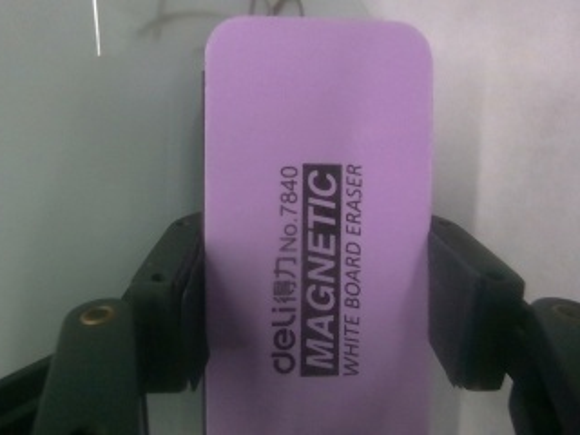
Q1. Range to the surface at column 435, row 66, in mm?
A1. Roughly 163 mm.

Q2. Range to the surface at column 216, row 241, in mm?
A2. Roughly 80 mm.

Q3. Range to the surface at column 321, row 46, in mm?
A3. Roughly 81 mm.

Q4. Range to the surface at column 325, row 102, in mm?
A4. Roughly 81 mm.

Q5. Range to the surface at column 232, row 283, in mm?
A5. Roughly 80 mm.

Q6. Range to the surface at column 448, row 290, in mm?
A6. Roughly 73 mm.

